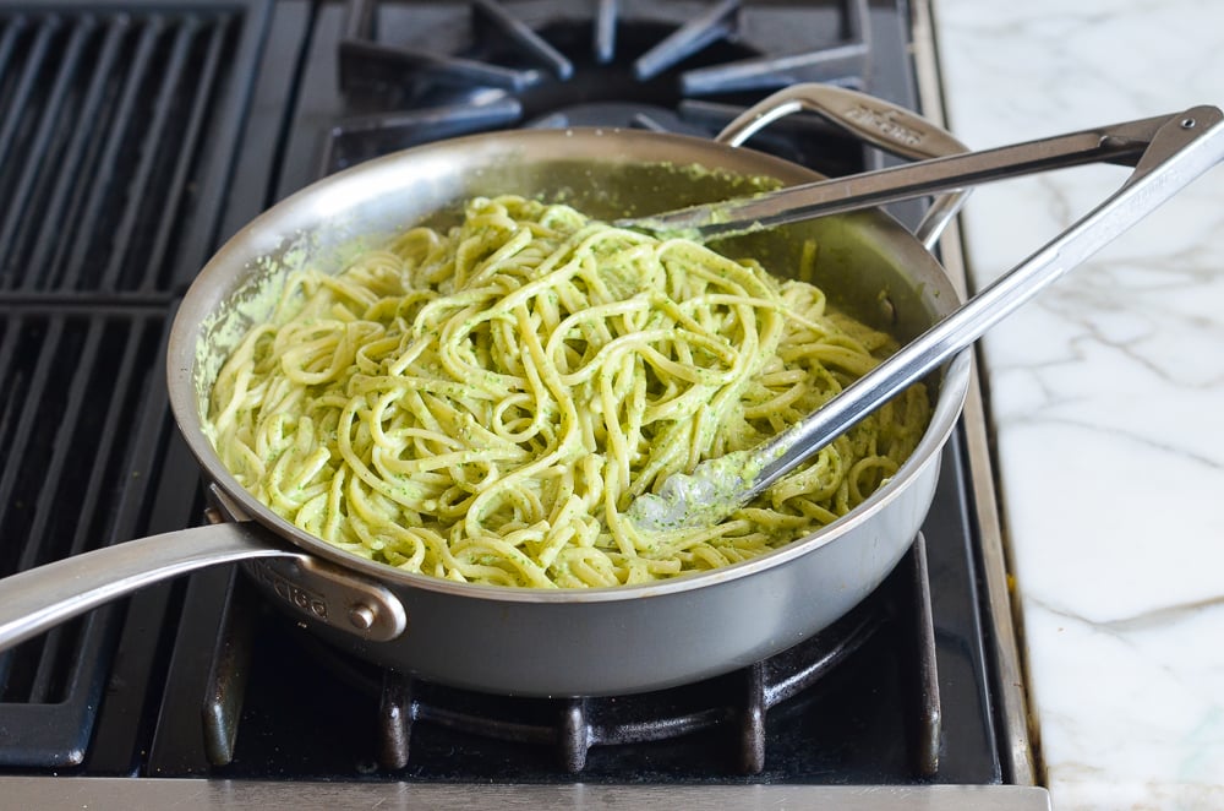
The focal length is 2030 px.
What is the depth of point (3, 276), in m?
0.917
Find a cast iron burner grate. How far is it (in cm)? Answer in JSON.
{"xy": [618, 713], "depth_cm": 71.6}
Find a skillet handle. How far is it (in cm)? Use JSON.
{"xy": [864, 128], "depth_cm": 82.1}
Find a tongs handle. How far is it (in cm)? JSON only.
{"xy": [916, 181], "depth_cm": 77.7}
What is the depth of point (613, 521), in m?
0.734
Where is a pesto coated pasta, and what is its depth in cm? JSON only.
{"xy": [542, 402], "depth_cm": 76.6}
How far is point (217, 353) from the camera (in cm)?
80.1
